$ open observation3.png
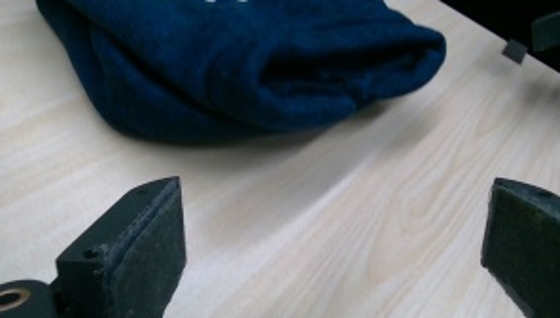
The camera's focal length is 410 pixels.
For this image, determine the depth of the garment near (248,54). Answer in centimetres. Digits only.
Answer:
15.9
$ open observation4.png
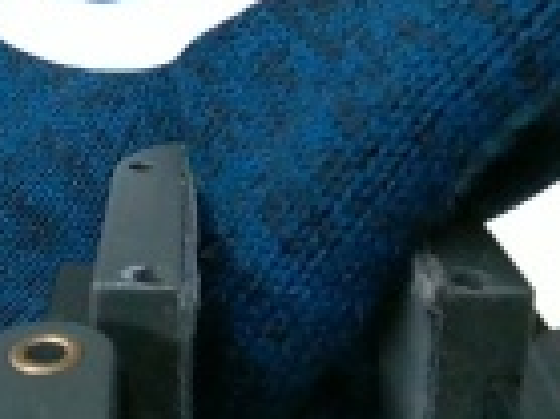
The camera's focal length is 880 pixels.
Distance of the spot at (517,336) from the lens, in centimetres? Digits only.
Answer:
7.5
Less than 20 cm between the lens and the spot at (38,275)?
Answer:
Yes
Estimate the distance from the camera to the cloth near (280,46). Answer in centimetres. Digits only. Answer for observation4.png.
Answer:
8.5
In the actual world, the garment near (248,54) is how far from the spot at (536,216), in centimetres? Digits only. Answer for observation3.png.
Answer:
11.5
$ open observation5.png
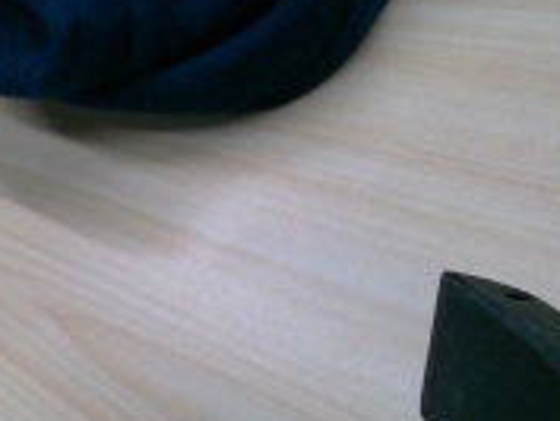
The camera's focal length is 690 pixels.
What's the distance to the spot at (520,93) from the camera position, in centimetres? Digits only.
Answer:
19.6
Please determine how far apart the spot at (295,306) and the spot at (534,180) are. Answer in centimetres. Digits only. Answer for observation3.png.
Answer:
19.3
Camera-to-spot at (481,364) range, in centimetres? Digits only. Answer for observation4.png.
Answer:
7.6
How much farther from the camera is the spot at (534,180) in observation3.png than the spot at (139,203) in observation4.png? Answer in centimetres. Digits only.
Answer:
17.5
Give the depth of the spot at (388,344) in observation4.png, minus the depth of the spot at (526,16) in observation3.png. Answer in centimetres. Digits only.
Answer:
-41.5
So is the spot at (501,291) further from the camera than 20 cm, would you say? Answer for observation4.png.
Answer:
No
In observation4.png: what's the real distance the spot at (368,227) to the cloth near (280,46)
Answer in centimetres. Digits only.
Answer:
2.0
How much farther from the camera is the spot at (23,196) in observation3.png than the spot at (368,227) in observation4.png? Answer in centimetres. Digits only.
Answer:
7.8
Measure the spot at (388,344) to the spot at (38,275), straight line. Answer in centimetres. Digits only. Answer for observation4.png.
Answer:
4.6
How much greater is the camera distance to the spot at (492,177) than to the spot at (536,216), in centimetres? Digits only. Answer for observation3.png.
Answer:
17.2
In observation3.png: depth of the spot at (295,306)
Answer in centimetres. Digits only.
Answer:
15.6
